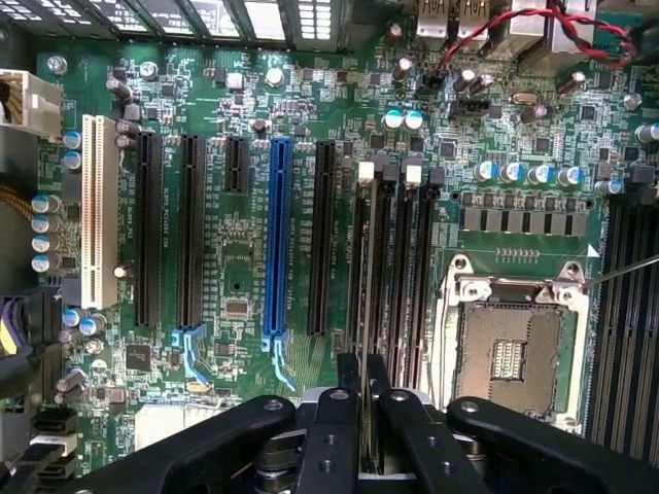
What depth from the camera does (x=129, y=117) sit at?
7.35 inches

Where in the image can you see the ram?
(363, 413)

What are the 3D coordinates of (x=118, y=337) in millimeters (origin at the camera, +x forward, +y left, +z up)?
(198, 103, -42)

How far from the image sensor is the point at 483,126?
0.630 ft

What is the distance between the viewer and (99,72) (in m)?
0.187

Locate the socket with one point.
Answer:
[511,354]

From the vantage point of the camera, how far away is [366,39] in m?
0.189

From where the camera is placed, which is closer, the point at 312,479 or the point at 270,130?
the point at 312,479

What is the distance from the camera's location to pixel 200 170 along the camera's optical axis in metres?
0.187

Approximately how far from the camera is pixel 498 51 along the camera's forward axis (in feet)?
0.588

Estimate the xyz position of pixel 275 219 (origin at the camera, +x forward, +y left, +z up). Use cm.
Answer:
(18.6, 2.4, 1.5)

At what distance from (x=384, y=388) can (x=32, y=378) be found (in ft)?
0.418

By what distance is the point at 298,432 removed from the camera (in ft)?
0.334

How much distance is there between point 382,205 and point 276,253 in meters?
0.055

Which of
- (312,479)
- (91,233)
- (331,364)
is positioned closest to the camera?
(312,479)

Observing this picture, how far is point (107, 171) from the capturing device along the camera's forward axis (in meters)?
0.179

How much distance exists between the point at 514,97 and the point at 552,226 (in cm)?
6.4

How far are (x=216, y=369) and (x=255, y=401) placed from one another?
10.2 cm

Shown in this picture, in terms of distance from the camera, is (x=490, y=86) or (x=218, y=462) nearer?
(x=218, y=462)
